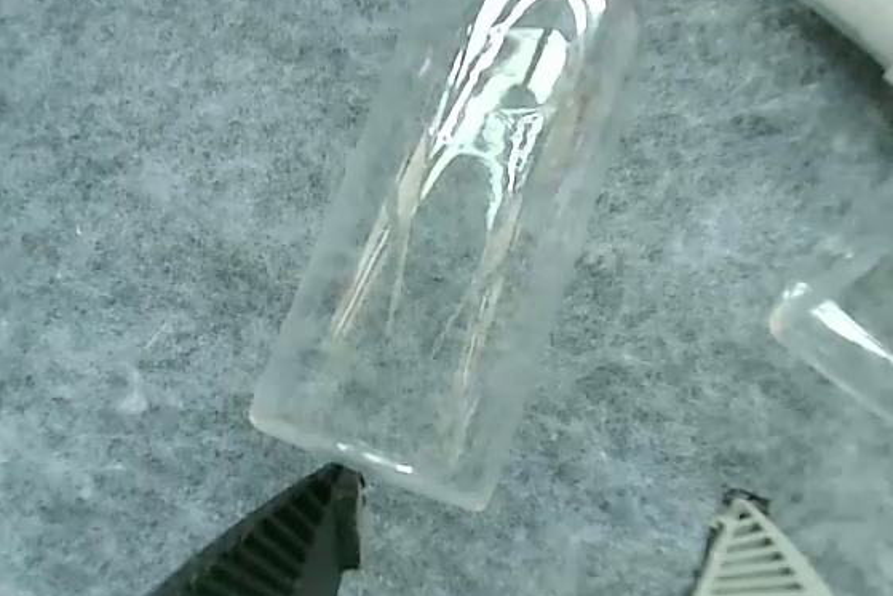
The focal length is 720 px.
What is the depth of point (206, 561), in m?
0.099
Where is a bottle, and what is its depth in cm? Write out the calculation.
Location: (464, 227)
Endpoints: (345, 171), (576, 264)
Span in the image = √((576 − 345)² + (264 − 171)²) = 249 px
True span ≈ 5.0 cm
Depth = focal length × true span ÷ span in the image = 720 × 5.0 ÷ 249 = 14.5 cm
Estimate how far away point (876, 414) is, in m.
0.133
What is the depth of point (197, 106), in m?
0.150
